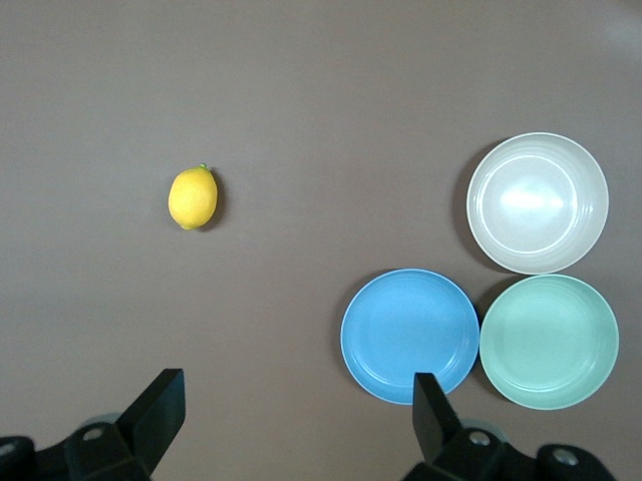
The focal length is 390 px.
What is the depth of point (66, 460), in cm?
9.6
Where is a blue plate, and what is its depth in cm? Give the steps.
Location: (411, 323)
Opposite edges: (343, 355), (475, 314)
Size in the image = √((475 − 343)² + (355 − 314)²) = 138 px
Actual size ≈ 19.7 cm
Depth = focal length × actual size ÷ size in the image = 390 × 19.7 ÷ 138 = 55.7 cm
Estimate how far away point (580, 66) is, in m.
0.55
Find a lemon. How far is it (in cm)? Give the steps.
Location: (195, 190)
Opposite edges: (183, 170), (201, 224)
Size in the image = √((201 − 183)² + (224 − 170)²) = 57 px
Actual size ≈ 7.5 cm
Depth = focal length × actual size ÷ size in the image = 390 × 7.5 ÷ 57 = 51.3 cm
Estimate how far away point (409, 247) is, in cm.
56.8
